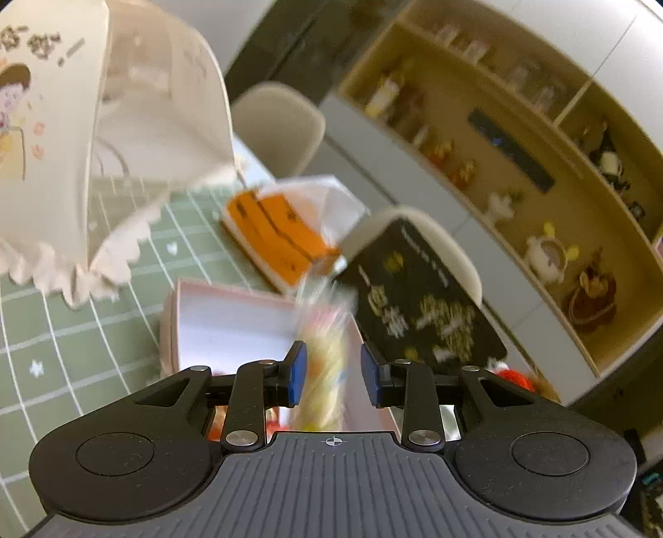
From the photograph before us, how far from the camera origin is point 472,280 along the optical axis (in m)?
0.725

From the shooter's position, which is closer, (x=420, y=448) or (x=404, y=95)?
(x=420, y=448)

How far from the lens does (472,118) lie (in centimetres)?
118.4

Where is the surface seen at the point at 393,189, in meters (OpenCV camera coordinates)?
(0.241, -0.337, 1.195)

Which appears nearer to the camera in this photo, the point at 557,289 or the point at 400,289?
the point at 400,289

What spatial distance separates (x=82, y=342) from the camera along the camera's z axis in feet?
0.640

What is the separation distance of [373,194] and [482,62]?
2.796 ft

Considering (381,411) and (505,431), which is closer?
(505,431)

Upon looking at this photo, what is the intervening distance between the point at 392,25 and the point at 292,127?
2.507 ft

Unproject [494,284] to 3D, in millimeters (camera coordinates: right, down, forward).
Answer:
(605, 41, 1046)

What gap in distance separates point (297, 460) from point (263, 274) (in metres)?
0.365

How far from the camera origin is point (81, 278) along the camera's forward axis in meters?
0.219

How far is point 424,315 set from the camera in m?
0.387

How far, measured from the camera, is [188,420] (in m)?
0.064

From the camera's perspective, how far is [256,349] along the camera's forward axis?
12.41 inches

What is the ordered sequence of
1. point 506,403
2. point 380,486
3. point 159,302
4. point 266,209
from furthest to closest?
point 266,209
point 159,302
point 506,403
point 380,486

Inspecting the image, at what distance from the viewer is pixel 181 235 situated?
1.181ft

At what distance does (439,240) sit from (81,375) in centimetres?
76.7

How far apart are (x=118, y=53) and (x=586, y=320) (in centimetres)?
184.7

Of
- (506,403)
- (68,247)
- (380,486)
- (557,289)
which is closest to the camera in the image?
(380,486)

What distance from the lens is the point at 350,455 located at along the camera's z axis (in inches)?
2.18

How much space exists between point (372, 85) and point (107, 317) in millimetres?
1456

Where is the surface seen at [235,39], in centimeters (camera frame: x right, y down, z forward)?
(-60.8, -145.6, 145.3)
